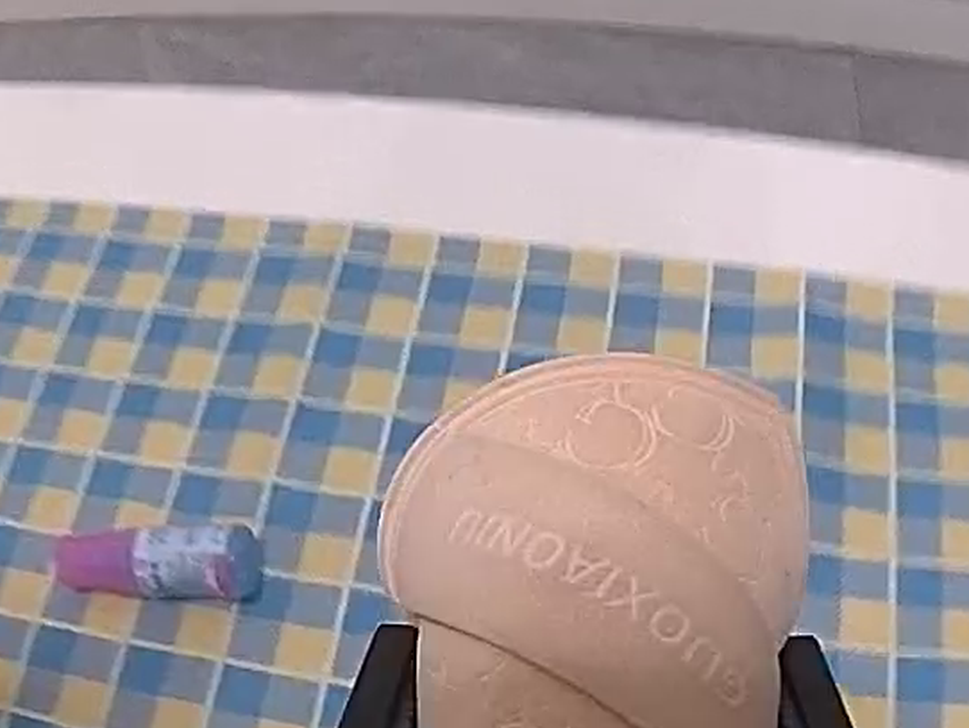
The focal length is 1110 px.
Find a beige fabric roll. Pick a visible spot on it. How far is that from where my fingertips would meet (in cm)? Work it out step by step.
Where the fingertips would meet: at (592, 687), depth ≈ 12.9 cm
Beige fabric roll: at (594, 614), depth ≈ 9.8 cm
Forward = object depth - fingertip depth = 9.8 - 12.9 = -3.1 cm
Right of the fingertips ≈ 0.0 cm
Down from the fingertips ≈ -1.6 cm
Total distance = sqrt(forward^2 + right^2 + down^2) = sqrt((-3.1)^2 + 0.0^2 + (-1.6)^2) = 3.5 cm
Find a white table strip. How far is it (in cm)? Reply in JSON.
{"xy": [488, 192], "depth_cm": 36.8}
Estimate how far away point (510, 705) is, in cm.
9.5
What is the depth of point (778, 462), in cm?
11.7
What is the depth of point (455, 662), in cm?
9.9
